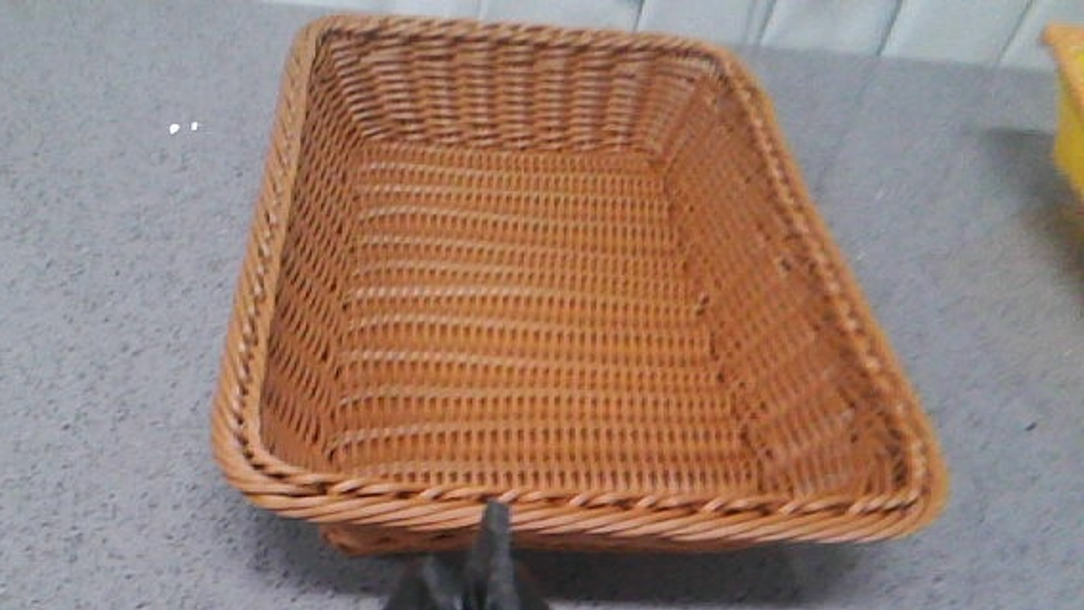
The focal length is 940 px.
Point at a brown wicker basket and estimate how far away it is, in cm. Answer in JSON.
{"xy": [545, 282], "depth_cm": 45.0}
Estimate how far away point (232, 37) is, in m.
0.623
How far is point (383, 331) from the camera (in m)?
0.419
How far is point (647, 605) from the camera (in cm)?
34.4
